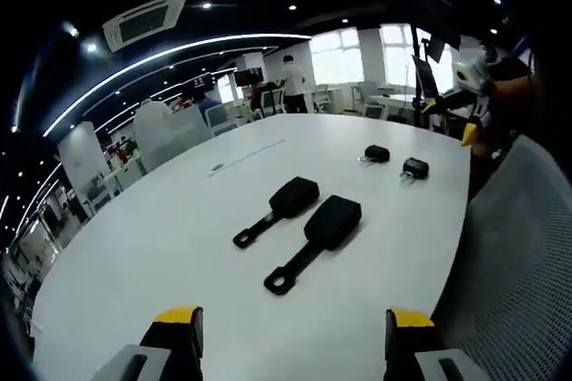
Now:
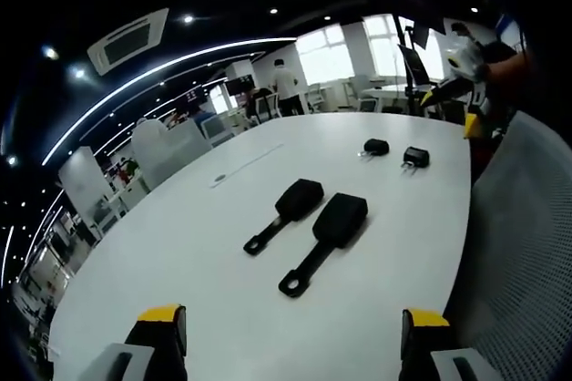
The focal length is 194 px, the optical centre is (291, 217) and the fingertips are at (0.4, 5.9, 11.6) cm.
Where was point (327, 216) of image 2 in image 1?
[320, 217]
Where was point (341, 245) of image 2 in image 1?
[330, 247]
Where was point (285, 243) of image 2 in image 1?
[275, 239]
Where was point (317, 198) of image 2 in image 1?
[312, 197]
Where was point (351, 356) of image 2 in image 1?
[334, 356]
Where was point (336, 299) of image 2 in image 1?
[322, 300]
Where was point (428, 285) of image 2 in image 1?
[416, 292]
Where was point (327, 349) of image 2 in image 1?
[310, 348]
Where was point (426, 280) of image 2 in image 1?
[415, 286]
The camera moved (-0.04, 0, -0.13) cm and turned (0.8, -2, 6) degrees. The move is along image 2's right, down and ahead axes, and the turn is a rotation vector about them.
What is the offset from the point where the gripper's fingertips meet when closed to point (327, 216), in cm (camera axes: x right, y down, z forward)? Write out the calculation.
In image 1: (320, 217)
Lens distortion: small
With the camera's turn undone = (320, 217) rotated by (-0.8, 2, -6) degrees = (327, 216)
Parallax in x = 327 − 327 = 0 px, too small to triangulate
Depth by eye ≈ 24.0 cm
Right of the camera = (x − centre x) × depth / focal length = (327 − 291) × 24.0 / 194 = 4.5 cm
Down from the camera = (y − centre y) × depth / focal length = (216 − 217) × 24.0 / 194 = -0.1 cm
From the fingertips = (right, down, depth) − fingertips = (4.5, -0.1, 24.0) − (0.4, 5.9, 11.6) = (4.1, -6.0, 12.4) cm
Would the fingertips close on that exact spot? no
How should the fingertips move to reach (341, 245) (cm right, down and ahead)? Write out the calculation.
In image 1: (330, 247)
Lens distortion: small
With the camera's turn undone = (330, 247) rotated by (-0.8, 2, -6) degrees = (340, 245)
Parallax in x = 340 − 341 = -1 px, too small to triangulate
Depth by eye ≈ 22.3 cm
Right of the camera ≈ 5.9 cm
Down from the camera ≈ 3.4 cm
From the fingertips = (right, down, depth) − fingertips = (5.9, 3.4, 22.3) − (0.4, 5.9, 11.6) = (5.5, -2.5, 10.7) cm
Would the fingertips close on that exact spot? no
